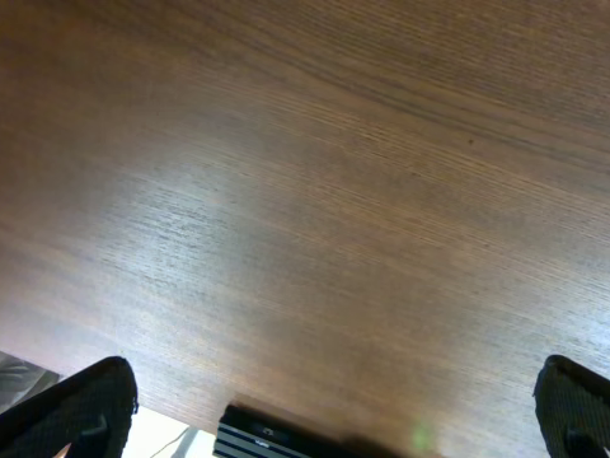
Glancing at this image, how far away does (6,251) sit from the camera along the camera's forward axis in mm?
408

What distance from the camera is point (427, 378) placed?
32.9cm

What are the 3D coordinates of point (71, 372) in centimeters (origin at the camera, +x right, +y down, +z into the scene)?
(-25.4, 15.6, 47.1)

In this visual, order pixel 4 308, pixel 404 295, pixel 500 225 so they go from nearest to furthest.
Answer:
pixel 500 225 < pixel 404 295 < pixel 4 308

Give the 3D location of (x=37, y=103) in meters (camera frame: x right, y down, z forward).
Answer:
(-0.196, -0.092, 0.320)

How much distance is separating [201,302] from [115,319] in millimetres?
105

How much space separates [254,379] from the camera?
15.33 inches

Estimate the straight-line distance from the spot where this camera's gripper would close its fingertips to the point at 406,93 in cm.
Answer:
18.9

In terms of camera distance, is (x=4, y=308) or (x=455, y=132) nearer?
(x=455, y=132)

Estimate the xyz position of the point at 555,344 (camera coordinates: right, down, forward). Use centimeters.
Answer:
(18.0, 8.3, 28.0)

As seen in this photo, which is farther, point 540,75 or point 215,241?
point 215,241

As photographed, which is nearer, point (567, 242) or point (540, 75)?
point (540, 75)

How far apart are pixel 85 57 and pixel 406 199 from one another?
23.5 cm

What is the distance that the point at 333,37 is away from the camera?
236mm

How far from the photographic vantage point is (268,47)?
250 mm

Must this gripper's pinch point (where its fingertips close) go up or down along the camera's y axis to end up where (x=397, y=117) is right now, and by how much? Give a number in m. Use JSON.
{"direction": "up", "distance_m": 0.101}

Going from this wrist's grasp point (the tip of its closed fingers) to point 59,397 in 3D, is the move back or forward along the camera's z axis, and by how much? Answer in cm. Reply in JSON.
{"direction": "back", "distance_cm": 1.9}

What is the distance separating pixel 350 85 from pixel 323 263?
12.9 cm

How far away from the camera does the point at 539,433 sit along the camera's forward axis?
32.1 cm

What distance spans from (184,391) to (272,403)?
95mm

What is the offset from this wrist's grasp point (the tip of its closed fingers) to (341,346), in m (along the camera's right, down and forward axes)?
(0.023, 0.063, 0.245)

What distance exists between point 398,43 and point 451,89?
1.56 inches

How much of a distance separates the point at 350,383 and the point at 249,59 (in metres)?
0.269

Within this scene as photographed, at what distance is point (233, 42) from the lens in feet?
0.837

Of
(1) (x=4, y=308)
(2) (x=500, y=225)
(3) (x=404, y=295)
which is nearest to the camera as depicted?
(2) (x=500, y=225)

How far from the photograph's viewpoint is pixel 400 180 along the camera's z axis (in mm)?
261

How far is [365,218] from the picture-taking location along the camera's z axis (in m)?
0.281
